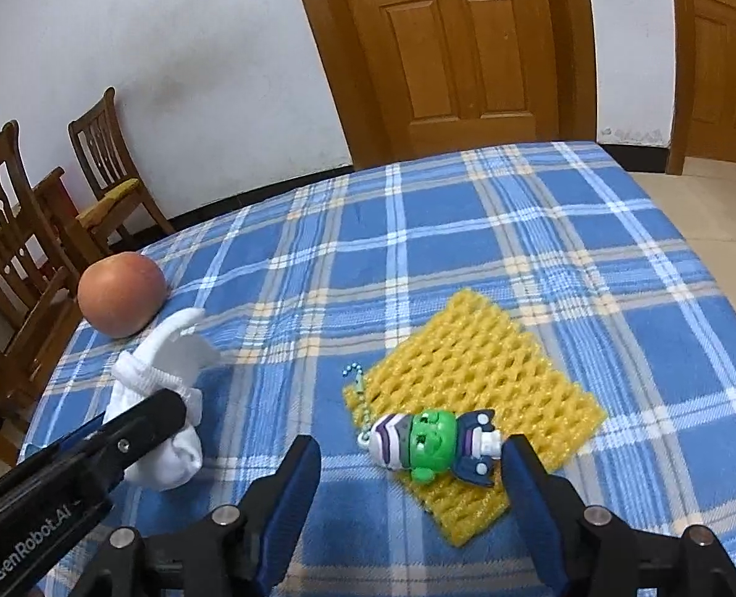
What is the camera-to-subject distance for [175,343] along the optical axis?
0.151m

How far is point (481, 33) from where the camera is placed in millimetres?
1196

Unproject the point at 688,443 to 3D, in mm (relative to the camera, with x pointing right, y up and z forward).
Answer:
(123, -52, 99)

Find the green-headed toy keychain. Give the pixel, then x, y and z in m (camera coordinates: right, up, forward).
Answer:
(437,441), at (0.021, -0.044, 0.109)

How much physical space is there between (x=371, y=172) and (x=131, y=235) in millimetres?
1959

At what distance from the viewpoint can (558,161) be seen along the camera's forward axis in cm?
26.8

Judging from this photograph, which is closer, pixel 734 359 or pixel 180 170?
pixel 734 359

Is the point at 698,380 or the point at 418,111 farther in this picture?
the point at 418,111

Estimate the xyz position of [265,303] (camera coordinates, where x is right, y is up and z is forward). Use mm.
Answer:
(-65, -2, 235)

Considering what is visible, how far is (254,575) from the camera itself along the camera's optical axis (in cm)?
5.9

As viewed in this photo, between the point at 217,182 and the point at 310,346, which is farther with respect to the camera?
the point at 217,182

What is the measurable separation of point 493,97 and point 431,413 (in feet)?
5.335

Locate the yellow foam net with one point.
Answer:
(486, 374)

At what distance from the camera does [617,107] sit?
107.8cm

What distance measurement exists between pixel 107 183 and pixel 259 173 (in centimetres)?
81.5

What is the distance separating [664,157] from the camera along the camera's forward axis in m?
1.140

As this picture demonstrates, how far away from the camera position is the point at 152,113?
1346 mm

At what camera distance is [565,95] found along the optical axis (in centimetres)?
120.0

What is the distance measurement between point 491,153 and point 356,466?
0.276 metres
